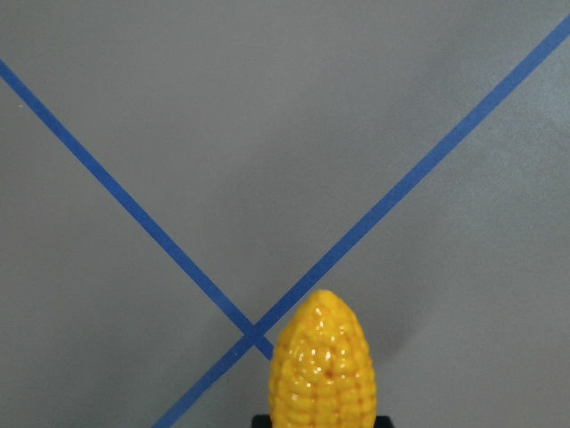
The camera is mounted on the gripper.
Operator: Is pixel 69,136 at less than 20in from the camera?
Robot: yes
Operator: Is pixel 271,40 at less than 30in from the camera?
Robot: yes
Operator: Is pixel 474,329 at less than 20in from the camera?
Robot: yes
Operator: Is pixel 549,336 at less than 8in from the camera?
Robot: no
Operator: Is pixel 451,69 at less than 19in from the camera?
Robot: yes
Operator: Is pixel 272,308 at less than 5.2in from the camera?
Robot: no
